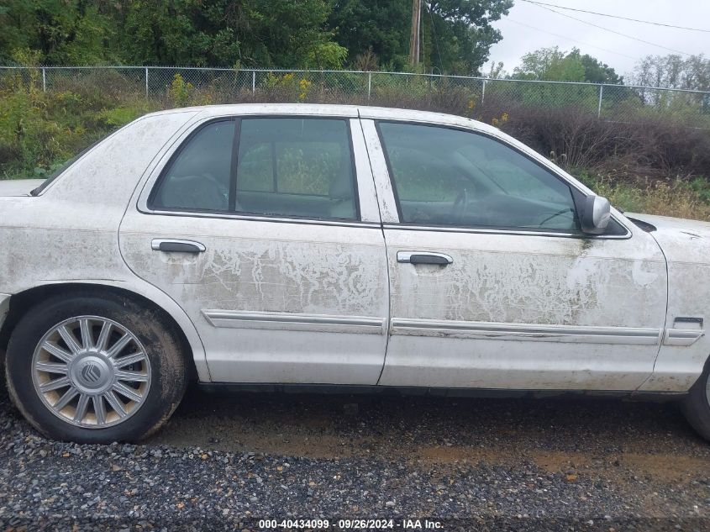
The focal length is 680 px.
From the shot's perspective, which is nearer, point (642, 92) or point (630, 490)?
point (630, 490)

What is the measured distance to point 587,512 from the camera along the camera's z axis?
9.96 ft

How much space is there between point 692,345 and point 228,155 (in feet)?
8.54

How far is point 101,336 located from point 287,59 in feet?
69.2

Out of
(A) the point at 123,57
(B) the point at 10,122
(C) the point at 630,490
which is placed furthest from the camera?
(A) the point at 123,57

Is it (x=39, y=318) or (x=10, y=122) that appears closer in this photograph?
(x=39, y=318)

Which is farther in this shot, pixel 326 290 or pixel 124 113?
pixel 124 113

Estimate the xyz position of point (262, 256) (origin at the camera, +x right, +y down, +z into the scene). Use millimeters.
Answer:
(-450, -45, 3293)

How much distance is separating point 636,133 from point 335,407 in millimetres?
11674

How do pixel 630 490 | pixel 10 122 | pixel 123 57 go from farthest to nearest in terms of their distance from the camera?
pixel 123 57 → pixel 10 122 → pixel 630 490

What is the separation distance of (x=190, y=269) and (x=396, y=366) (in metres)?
1.13

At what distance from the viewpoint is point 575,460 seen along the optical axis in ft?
11.7

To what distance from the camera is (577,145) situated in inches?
525

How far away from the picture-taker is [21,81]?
15.1 m

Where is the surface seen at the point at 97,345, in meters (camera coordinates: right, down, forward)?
(-1.27, 0.39, 3.34)

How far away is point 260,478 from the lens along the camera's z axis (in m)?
3.14

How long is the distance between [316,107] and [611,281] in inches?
70.4

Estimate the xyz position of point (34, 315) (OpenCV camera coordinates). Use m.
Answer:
(-1.56, 0.24, 3.29)

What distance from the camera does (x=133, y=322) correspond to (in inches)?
130

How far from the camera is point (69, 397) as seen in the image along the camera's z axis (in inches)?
133

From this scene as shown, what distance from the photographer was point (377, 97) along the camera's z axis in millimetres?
14203

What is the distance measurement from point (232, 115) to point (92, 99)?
1325 cm

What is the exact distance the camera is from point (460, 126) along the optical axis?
3688mm
